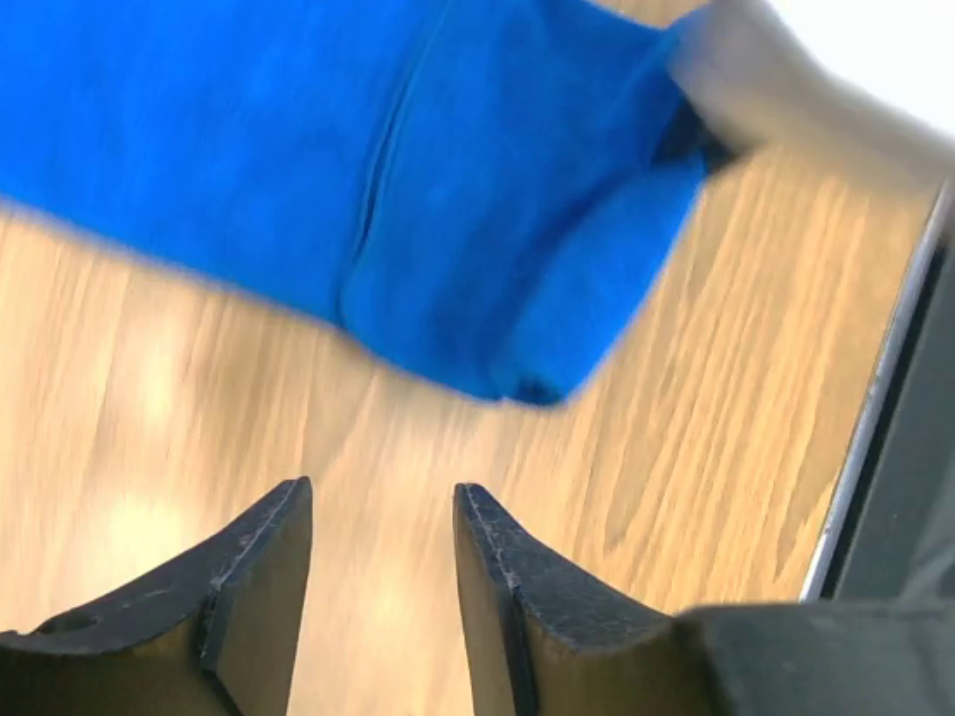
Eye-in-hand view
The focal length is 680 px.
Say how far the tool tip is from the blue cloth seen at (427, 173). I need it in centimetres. 14.7 cm
